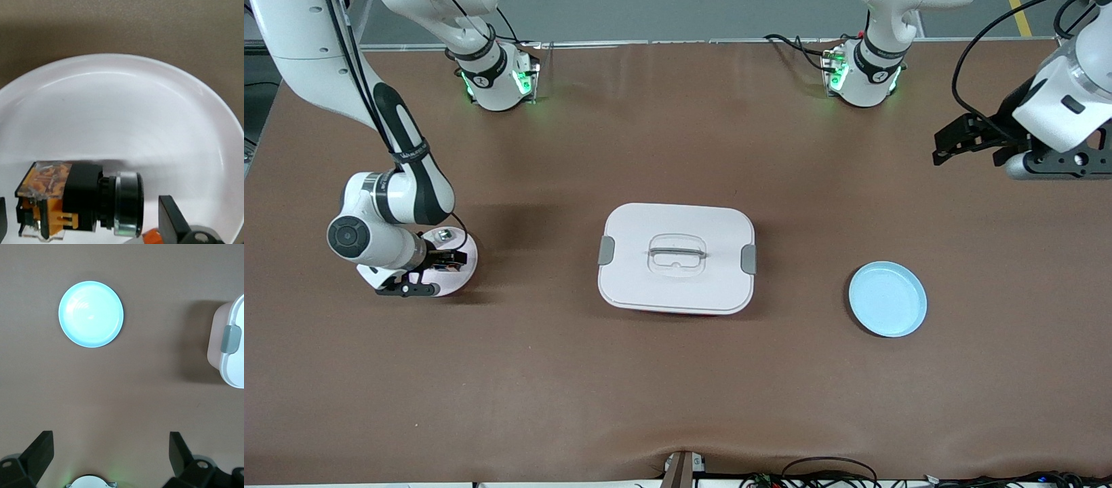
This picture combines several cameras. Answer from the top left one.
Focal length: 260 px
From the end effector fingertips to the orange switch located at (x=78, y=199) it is 3.4 cm.
